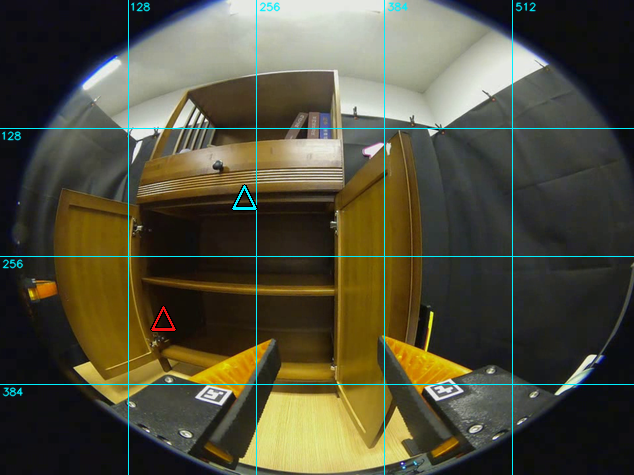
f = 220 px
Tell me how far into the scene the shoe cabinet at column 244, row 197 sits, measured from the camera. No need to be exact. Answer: About 466mm
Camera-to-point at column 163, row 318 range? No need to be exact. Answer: About 513mm
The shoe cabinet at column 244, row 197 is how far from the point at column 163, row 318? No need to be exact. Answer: About 531mm
